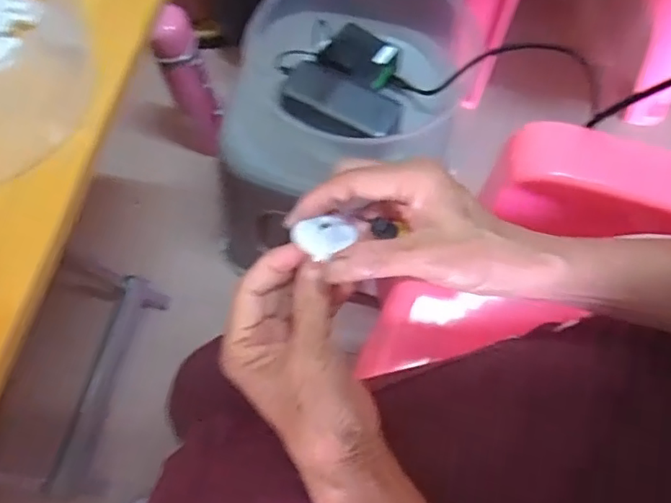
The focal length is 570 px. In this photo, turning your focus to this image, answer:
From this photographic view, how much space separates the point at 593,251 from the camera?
0.320 meters

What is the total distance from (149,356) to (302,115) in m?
0.542

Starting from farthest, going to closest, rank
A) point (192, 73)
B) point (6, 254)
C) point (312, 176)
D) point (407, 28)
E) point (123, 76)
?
1. point (192, 73)
2. point (407, 28)
3. point (312, 176)
4. point (123, 76)
5. point (6, 254)

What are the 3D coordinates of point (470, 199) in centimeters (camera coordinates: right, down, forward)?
(7.2, -2.8, 30.6)

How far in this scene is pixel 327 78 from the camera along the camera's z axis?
2.020ft

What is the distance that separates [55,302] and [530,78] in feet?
2.831

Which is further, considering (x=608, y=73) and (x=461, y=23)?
(x=608, y=73)

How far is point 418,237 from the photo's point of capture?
0.963 ft

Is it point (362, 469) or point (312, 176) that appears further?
point (312, 176)

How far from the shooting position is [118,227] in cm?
95.8

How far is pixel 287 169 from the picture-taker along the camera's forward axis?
622 millimetres

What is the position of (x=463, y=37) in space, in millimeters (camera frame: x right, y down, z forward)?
(153, -256, 670)

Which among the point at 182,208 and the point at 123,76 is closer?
the point at 123,76

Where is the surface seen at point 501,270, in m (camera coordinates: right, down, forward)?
(0.087, 0.010, 0.300)

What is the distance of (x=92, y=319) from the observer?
898 millimetres

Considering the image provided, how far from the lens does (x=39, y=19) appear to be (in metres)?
0.443

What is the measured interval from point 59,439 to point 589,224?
2.325ft

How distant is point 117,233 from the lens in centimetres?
95.9

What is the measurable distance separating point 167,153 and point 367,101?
0.559 metres

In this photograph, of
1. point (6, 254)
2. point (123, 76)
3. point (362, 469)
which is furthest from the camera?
point (123, 76)

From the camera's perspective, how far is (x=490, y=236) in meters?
0.299

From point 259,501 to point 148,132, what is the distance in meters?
0.834

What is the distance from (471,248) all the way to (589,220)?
177mm
